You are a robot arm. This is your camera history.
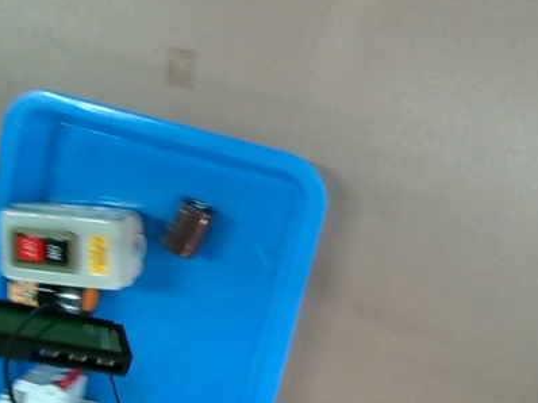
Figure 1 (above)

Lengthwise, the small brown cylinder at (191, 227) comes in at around 0.05 meters.
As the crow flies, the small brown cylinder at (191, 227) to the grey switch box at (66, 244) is 0.09 meters.
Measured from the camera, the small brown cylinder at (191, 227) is 0.41 meters away.
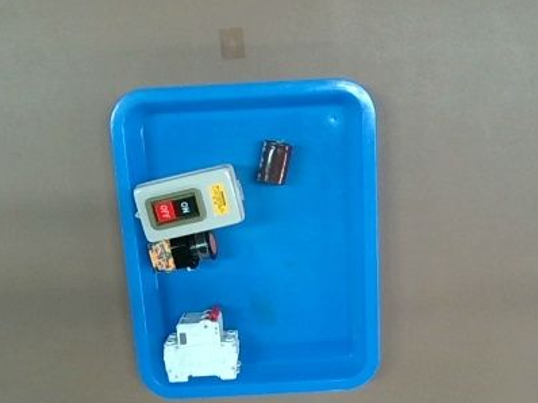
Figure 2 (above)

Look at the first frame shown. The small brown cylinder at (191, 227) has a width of 0.03 meters.
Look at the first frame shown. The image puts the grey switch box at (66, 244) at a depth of 0.40 meters.
